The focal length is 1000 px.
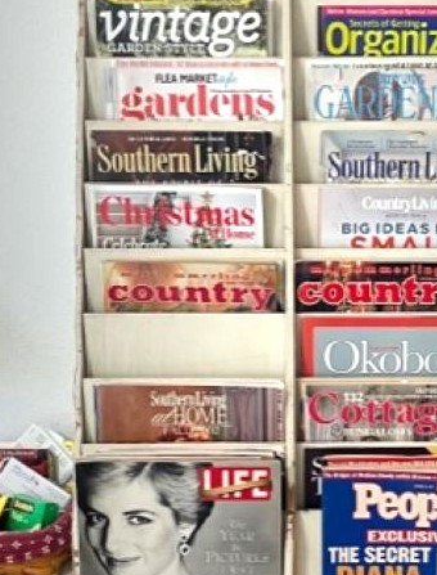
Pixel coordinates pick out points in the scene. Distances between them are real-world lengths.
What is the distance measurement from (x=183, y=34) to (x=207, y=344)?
1.37 feet

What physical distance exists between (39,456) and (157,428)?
254mm

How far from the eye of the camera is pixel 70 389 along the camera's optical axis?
5.09 ft

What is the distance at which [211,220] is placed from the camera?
4.35 ft

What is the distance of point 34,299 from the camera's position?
4.96 ft

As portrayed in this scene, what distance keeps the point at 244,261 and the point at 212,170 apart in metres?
0.13

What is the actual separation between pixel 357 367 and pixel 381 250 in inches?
6.3

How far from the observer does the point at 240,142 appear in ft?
4.29

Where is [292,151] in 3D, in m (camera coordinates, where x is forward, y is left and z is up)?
(1.30, -0.10, 0.18)

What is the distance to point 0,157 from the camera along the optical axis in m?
1.45

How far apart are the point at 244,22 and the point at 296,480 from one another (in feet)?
2.00

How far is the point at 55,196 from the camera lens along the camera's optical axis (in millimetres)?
1468

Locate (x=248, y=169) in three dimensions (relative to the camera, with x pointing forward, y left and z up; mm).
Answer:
(1317, -40, 157)

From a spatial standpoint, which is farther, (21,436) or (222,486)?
(21,436)

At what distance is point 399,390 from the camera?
4.32ft

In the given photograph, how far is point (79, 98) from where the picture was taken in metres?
1.31

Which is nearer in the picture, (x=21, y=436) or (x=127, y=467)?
(x=127, y=467)

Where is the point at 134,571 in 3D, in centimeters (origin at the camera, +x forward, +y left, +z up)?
(129, 11, -36)

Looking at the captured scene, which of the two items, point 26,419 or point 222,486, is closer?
point 222,486

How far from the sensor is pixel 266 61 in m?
1.31

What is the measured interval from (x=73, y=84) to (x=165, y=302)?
0.35m
